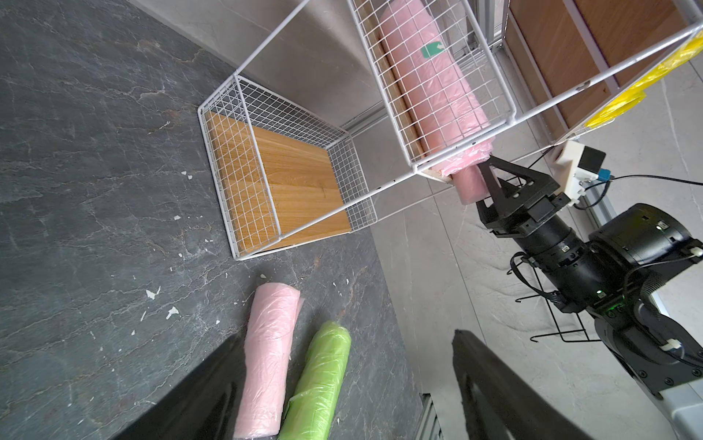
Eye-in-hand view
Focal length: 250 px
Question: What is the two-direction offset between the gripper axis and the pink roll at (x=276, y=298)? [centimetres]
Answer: left by 8.6 / down by 12.6

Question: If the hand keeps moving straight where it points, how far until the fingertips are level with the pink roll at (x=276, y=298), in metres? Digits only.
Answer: 0.149

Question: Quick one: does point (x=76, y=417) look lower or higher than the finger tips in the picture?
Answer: lower

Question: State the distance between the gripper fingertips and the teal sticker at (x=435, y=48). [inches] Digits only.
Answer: 8.7

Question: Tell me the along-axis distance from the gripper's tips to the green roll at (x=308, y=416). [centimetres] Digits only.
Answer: 8.5

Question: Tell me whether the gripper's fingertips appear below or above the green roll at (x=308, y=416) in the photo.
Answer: above

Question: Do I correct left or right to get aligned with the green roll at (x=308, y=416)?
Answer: left

